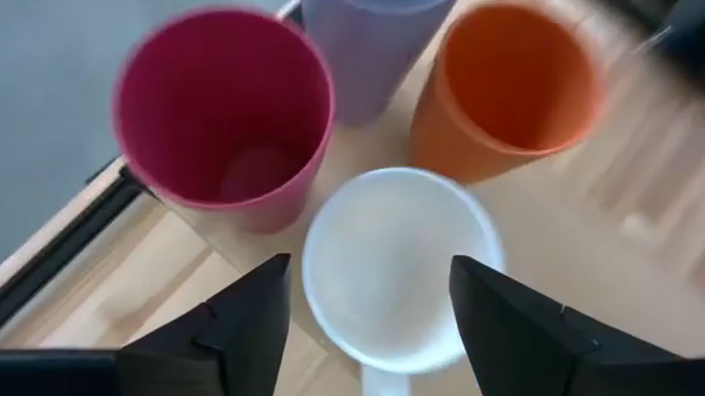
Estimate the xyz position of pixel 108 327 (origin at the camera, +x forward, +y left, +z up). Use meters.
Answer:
(0.361, 0.231, -0.123)

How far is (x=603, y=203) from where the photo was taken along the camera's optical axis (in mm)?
442

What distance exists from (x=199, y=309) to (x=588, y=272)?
0.280 m

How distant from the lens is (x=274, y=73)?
0.171 m

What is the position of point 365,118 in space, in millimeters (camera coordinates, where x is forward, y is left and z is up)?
(263, -8, 53)

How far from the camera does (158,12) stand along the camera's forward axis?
1.435 m

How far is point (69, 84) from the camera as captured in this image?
1.344 m

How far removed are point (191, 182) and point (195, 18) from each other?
0.251ft

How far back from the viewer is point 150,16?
1428mm

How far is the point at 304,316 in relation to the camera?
26.4 cm

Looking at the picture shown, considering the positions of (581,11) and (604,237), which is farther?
(581,11)

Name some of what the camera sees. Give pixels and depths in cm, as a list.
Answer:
- white mug (395, 270): 17.5 cm

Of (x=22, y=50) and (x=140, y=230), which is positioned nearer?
(x=140, y=230)

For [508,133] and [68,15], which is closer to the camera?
[508,133]

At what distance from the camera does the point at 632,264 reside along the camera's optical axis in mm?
277

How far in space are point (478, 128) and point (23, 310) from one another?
43.0 centimetres

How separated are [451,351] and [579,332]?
0.104 m

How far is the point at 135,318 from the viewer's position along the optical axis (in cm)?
36.6
